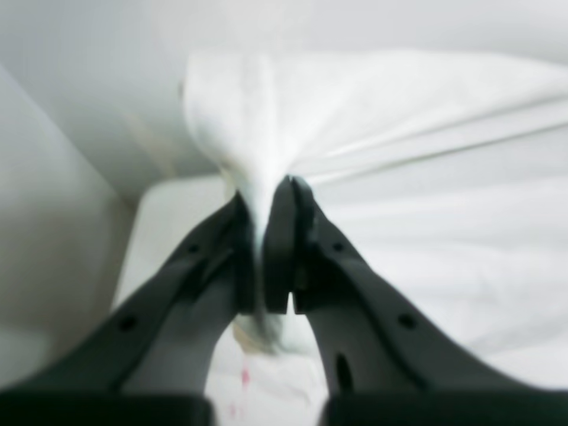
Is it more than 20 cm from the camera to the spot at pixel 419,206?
Yep.

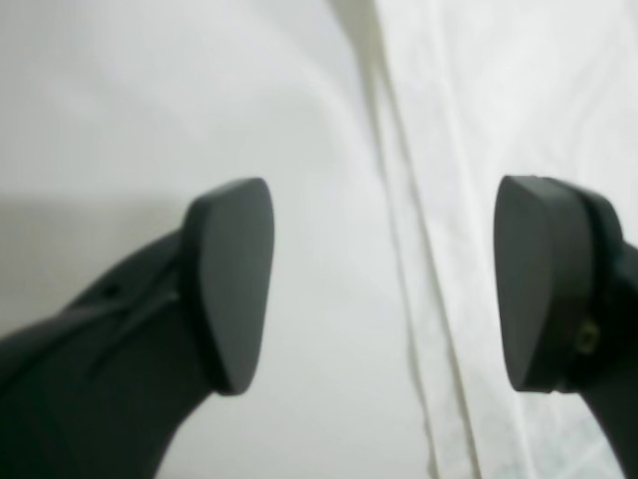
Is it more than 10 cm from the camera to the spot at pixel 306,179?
Yep.

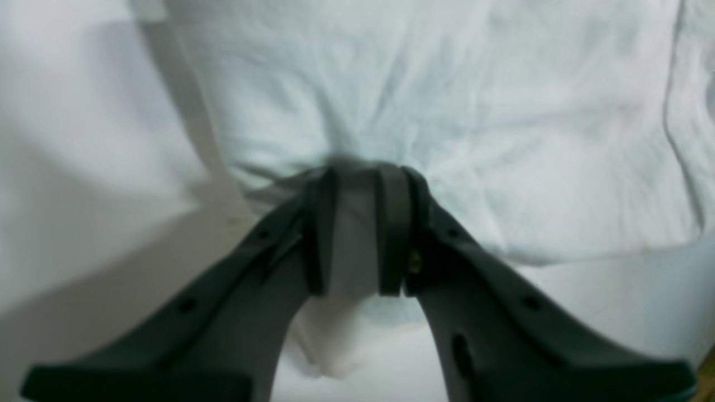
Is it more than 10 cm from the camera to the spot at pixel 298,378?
Yep.

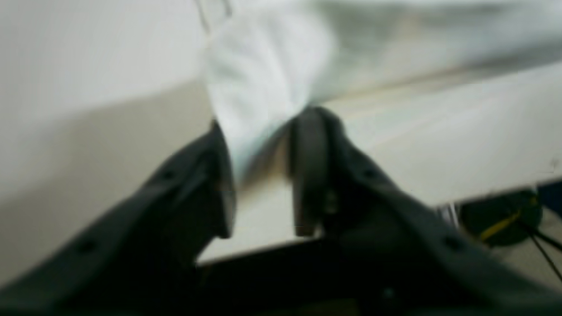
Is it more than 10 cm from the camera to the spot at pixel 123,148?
Yep.

